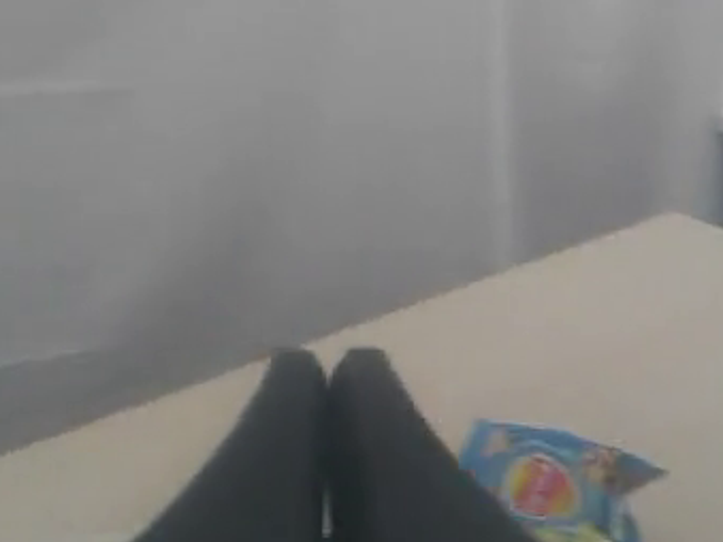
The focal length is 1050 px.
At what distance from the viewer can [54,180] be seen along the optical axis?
0.882 meters

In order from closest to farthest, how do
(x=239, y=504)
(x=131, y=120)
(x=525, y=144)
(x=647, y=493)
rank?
(x=239, y=504) < (x=647, y=493) < (x=131, y=120) < (x=525, y=144)

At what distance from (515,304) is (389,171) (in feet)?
0.802

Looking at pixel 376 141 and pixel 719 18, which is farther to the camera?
pixel 719 18

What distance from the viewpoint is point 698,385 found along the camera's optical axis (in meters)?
0.806

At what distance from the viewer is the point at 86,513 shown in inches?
27.05

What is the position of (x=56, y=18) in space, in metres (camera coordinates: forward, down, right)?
(0.836, -0.205, -0.249)

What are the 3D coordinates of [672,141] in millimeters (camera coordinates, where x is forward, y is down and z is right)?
(1338, -165, 396)

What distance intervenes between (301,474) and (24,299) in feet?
2.841

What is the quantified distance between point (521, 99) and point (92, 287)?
0.511m

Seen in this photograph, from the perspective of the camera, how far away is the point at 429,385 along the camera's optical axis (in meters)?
0.802

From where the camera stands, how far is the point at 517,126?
116.4 centimetres

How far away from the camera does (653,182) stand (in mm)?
1343

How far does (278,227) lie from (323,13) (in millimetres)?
212

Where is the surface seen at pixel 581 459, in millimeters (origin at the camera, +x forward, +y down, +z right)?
(641, 110, 129)

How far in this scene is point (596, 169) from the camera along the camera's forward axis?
4.162 feet

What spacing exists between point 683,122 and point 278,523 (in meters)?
1.339

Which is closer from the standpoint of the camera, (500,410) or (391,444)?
(391,444)

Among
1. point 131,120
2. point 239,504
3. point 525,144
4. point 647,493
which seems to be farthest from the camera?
point 525,144

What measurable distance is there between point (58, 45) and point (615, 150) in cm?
70.8

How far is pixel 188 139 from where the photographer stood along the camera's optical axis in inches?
37.03

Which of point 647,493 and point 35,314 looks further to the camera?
point 35,314

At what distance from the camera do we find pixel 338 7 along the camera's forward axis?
98.1 centimetres
